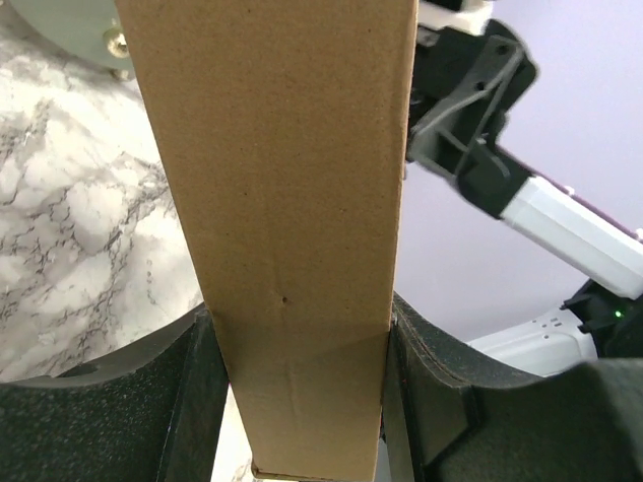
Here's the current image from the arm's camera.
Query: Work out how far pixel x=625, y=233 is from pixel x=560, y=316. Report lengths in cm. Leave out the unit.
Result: 11.8
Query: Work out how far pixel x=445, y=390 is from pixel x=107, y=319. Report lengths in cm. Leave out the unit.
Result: 27.7
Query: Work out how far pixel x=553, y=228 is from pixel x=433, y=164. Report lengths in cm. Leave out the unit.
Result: 19.1
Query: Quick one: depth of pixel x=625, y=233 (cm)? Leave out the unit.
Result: 39.5
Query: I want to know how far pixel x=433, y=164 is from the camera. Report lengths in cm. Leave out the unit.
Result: 27.6
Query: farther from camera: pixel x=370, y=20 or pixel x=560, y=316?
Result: pixel x=560, y=316
